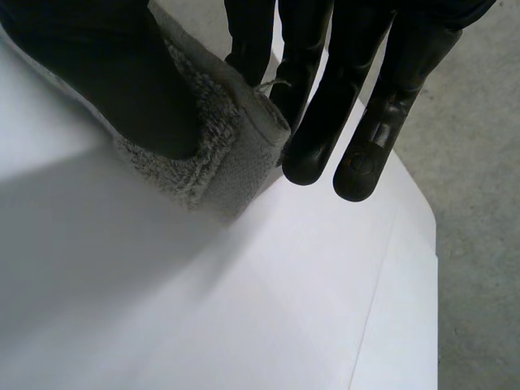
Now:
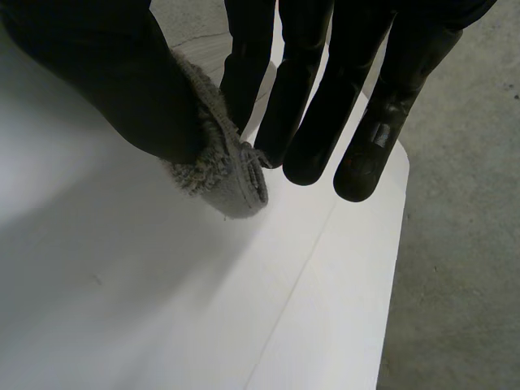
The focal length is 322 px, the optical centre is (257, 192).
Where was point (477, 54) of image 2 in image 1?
[512, 119]
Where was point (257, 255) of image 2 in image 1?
[312, 351]
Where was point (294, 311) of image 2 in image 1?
out of view
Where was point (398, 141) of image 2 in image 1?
[424, 198]
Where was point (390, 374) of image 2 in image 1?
out of view
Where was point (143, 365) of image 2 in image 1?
out of view
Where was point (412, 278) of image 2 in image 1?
hidden
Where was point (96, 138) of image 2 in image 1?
[153, 220]
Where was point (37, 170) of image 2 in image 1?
[92, 267]
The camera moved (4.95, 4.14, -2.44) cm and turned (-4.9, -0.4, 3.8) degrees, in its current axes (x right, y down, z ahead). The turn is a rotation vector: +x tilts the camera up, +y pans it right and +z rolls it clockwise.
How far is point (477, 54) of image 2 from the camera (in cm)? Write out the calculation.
Match in image 1: (512, 119)
Lens distortion: small
Corrected for the turn = (512, 119) rotated by (4.9, 0.4, -3.8) degrees = (516, 71)
Shift in x = 516 - 477 = 39 px
Pixels from centre = 516 - 257 = 259 px
Depth = (focal length × move right - pixels from centre × move ahead) / shift = (322 × 4.95 - 259 × (-2.44)) / 39 = (1593.9 - (-631.96)) / 39 = 2225.86 / 39 = 57.1 cm
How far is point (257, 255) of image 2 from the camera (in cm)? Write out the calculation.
Match in image 1: (312, 351)
Lens distortion: small
Corrected for the turn = (312, 351) rotated by (4.9, 0.4, -3.8) degrees = (321, 314)
Shift in x = 321 - 257 = 64 px
Pixels from centre = 321 - 257 = 64 px
Depth = (focal length × move right - pixels from centre × move ahead) / shift = (322 × 4.95 - 64 × (-2.44)) / 64 = (1593.9 - (-156.16)) / 64 = 1750.06 / 64 = 27.3 cm
